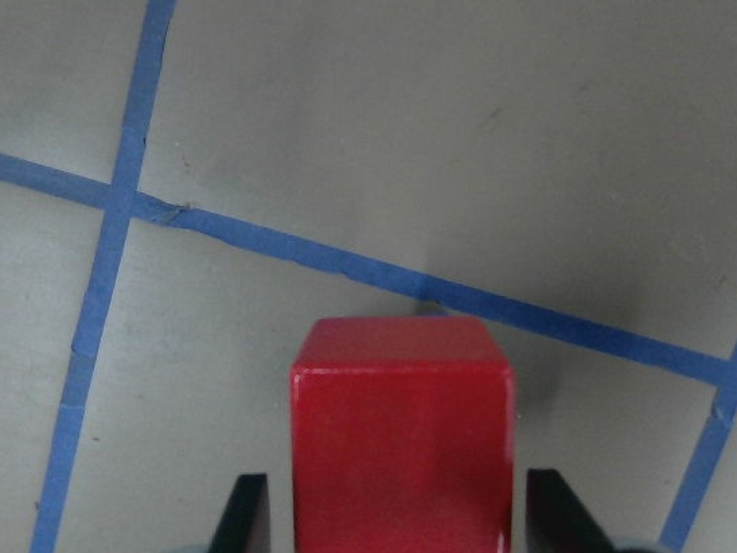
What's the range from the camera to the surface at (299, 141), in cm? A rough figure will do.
About 23cm

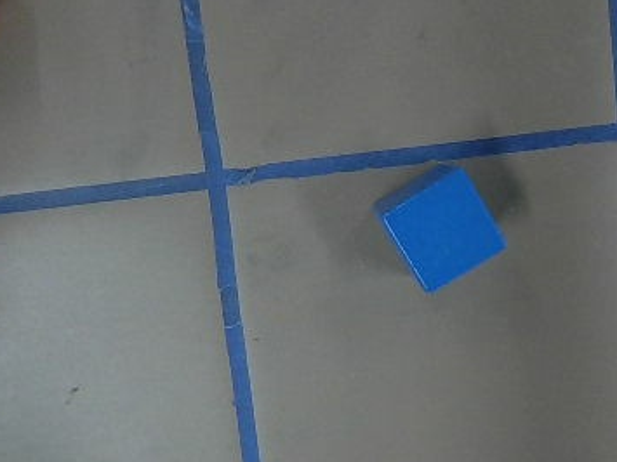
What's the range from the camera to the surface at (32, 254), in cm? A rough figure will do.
About 46cm

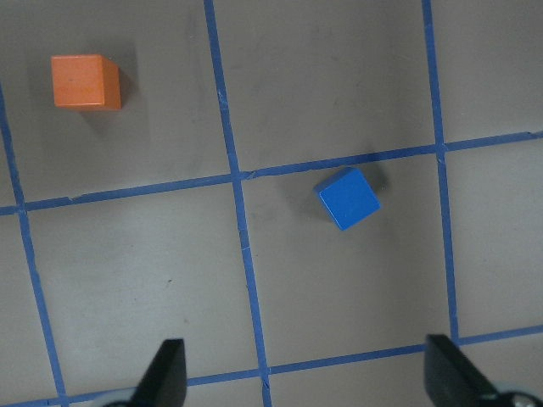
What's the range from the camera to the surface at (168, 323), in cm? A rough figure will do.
About 47cm

